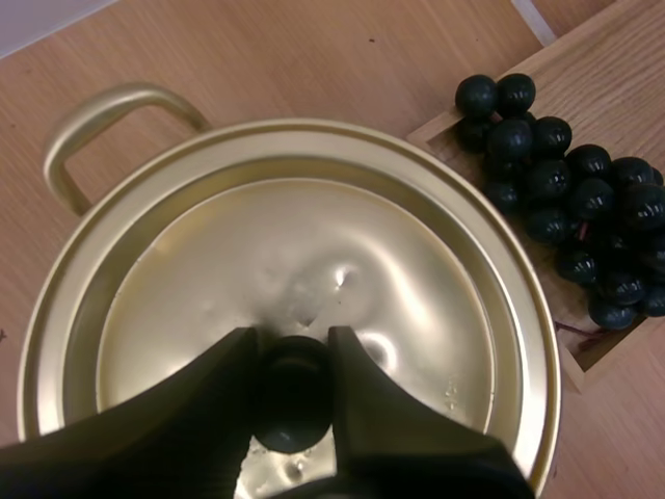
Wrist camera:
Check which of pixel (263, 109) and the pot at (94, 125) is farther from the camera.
pixel (263, 109)

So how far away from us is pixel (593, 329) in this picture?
about 9.0 inches

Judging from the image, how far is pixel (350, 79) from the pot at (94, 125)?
about 5.9 inches

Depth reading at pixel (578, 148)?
about 8.0 inches

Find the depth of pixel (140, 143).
about 8.2 inches

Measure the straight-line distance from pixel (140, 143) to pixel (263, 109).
about 2.6 inches

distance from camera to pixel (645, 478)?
about 9.2 inches

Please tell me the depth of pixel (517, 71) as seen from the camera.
about 8.7 inches

